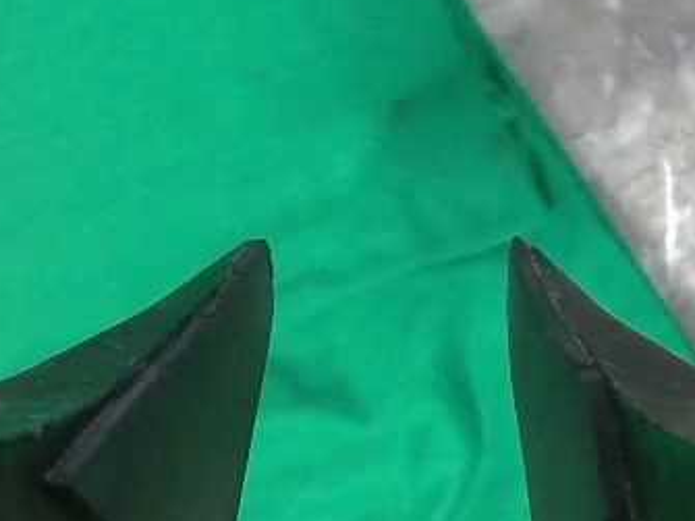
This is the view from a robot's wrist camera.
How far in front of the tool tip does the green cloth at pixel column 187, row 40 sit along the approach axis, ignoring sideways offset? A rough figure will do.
approximately 0.05 m

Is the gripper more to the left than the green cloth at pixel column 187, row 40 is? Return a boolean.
false

